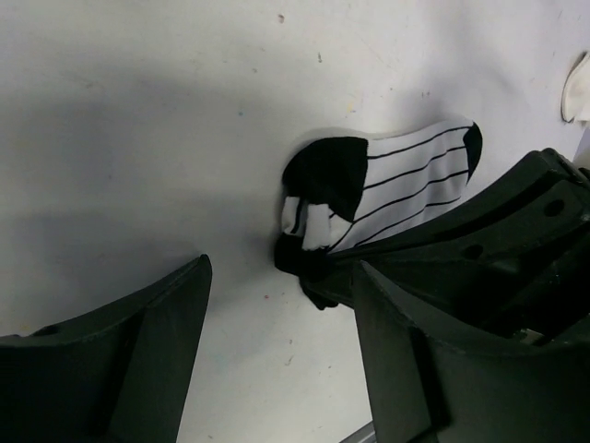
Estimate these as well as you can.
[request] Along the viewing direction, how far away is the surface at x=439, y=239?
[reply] 16.8 cm
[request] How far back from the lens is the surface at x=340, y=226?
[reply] 18.8 cm
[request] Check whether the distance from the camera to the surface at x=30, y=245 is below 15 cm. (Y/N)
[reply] Y
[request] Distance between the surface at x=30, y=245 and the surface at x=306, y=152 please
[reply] 10.7 cm
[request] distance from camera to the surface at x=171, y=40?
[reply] 11.6 cm
